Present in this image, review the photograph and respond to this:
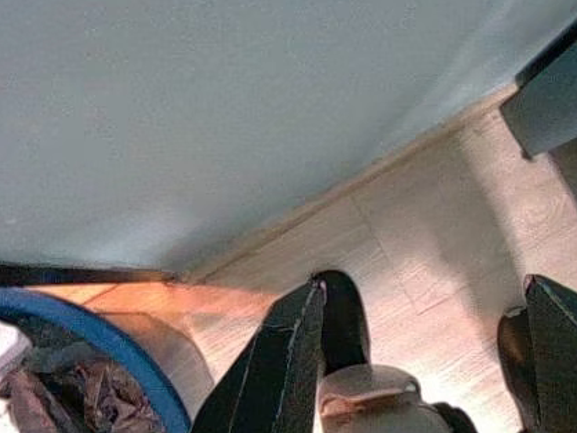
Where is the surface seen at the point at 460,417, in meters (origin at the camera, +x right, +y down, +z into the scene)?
(0.095, 0.111, 0.298)

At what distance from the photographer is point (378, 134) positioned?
18.40 inches

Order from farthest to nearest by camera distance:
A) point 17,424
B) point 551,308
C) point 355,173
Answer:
1. point 355,173
2. point 17,424
3. point 551,308

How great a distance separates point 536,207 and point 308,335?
24.30 inches

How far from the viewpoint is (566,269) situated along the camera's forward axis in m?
0.634

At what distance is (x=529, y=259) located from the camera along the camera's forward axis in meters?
0.644

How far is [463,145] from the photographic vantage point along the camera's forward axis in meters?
0.652

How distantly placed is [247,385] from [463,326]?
2.002 ft

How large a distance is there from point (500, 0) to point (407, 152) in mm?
377

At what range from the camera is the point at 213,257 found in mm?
636

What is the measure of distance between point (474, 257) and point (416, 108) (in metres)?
0.272

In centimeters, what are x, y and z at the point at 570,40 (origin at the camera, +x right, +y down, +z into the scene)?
(24.6, -15.4, 46.6)

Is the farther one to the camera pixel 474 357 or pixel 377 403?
pixel 474 357

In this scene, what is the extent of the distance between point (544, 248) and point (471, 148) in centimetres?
15.0

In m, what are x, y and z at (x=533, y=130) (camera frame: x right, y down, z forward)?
(0.267, -0.094, 0.586)

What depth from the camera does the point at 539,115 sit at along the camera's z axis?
563 millimetres

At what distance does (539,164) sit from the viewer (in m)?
0.638

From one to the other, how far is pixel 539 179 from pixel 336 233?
250 millimetres

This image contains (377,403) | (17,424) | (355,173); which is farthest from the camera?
(355,173)

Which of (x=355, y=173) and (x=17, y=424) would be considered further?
(x=355, y=173)

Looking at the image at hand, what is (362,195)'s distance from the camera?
0.655m

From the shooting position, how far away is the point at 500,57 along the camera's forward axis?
0.423 metres

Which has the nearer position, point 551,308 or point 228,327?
point 551,308
